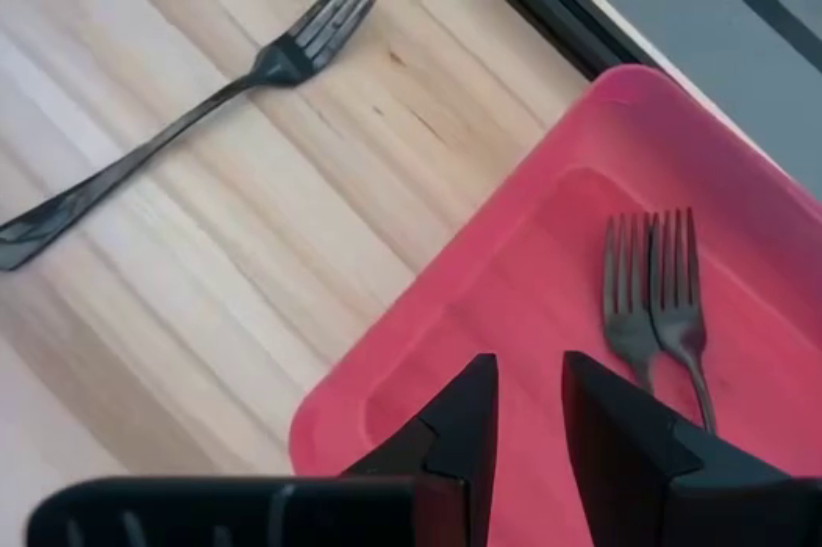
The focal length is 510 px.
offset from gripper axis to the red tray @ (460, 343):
2.3 centimetres left, then 4.8 centimetres down
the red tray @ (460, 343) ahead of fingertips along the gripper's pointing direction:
10.8 centimetres
